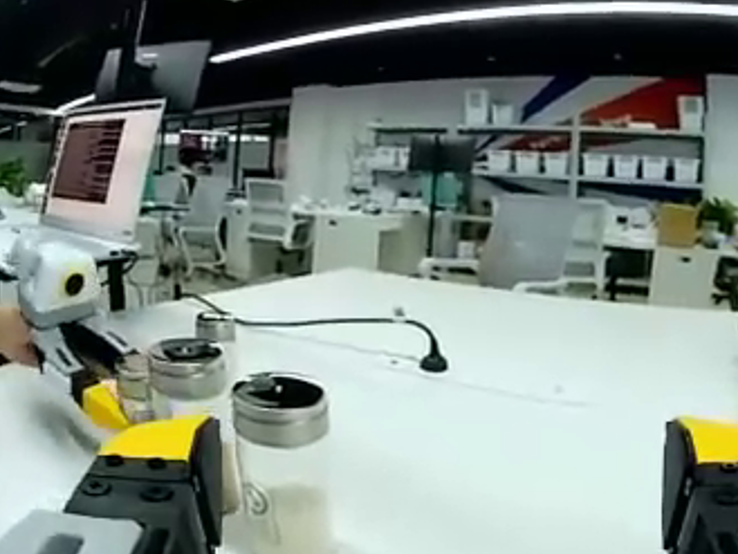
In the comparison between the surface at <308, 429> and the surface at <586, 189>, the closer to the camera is the surface at <308, 429>.
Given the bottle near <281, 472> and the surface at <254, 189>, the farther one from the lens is the surface at <254, 189>.
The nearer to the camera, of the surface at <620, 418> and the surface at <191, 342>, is the surface at <191, 342>.
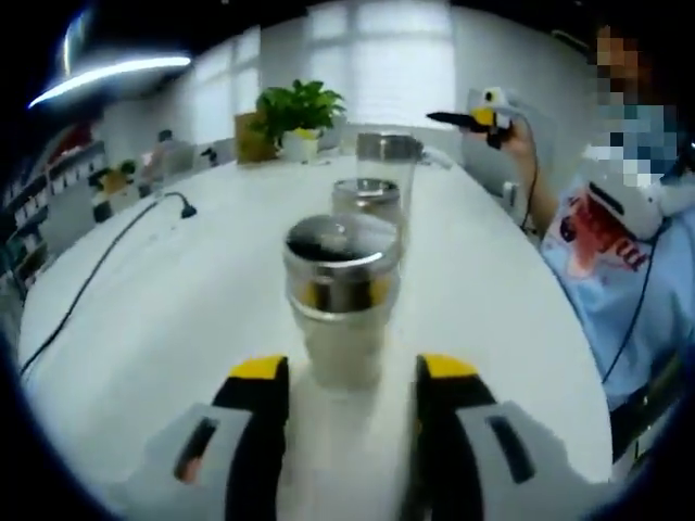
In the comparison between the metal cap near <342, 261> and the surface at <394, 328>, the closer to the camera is the metal cap near <342, 261>.
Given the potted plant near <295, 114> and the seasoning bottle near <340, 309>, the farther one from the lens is the potted plant.
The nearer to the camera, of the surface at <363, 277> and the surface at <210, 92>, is the surface at <363, 277>.
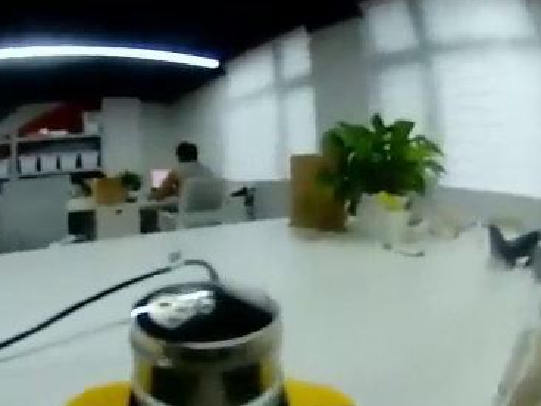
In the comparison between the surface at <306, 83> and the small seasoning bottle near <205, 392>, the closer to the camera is the small seasoning bottle near <205, 392>.
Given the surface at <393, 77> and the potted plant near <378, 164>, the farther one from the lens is the surface at <393, 77>.
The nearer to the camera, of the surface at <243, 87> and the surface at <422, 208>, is the surface at <422, 208>.
